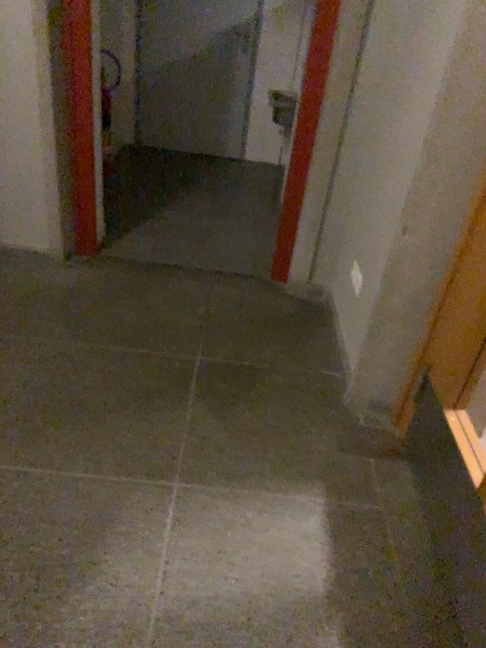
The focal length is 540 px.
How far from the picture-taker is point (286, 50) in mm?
4383

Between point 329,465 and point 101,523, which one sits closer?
point 101,523

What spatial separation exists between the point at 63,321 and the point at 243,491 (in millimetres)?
1181

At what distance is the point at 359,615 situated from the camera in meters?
1.42

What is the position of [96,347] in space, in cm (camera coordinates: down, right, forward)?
(13, -62, 227)

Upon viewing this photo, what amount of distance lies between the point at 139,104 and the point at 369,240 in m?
3.20

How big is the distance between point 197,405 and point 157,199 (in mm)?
2129

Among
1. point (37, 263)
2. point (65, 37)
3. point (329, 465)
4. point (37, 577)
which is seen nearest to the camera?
point (37, 577)

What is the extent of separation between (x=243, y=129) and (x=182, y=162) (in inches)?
25.5

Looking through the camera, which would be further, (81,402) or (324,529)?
(81,402)

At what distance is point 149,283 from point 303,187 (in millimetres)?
921

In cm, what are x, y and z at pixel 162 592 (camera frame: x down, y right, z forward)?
(72, -21, 140)

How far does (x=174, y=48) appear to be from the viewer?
4434 millimetres

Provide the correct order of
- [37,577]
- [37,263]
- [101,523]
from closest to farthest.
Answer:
1. [37,577]
2. [101,523]
3. [37,263]

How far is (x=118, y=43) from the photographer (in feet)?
13.3

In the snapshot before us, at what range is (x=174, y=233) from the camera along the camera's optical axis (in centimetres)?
334

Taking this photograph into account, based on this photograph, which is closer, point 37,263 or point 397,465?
point 397,465

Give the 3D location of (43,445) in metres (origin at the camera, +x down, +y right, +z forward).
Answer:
(0.42, -0.66, 1.77)

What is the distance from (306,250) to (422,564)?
163 cm

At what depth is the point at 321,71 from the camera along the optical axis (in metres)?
2.39

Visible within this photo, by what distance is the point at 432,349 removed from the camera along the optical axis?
1811mm

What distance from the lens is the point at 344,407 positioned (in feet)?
6.97

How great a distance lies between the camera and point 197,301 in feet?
8.84
